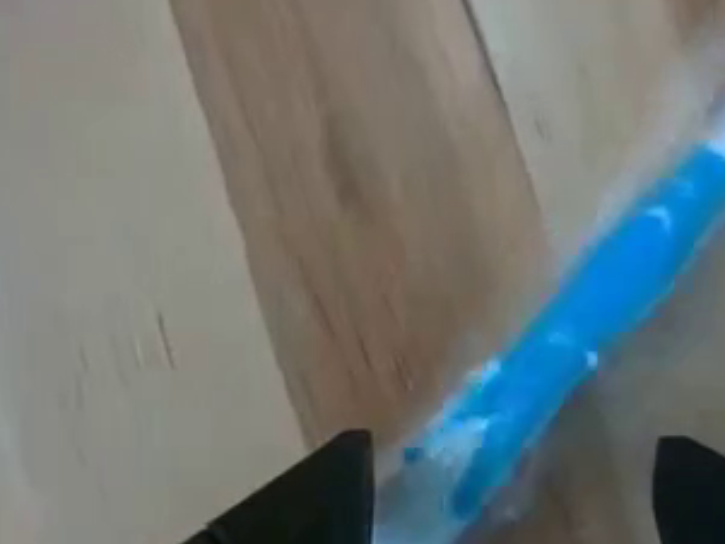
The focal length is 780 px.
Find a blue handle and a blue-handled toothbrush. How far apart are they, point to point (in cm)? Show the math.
Blue handle: at (617, 285), depth ~ 11.2 cm
Blue-handled toothbrush: at (494, 417), depth ~ 11.4 cm
Offset in the image plane ~ 2.6 cm
Depth offset = 11.4 - 11.2 = 0.2 cm
Straight-line distance = sqrt(offset in the image plane**2 + depth offset**2) = sqrt(2.6**2 + 0.2**2) = 2.6 cm
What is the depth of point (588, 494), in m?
0.114
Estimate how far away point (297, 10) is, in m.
0.116
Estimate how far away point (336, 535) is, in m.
0.082
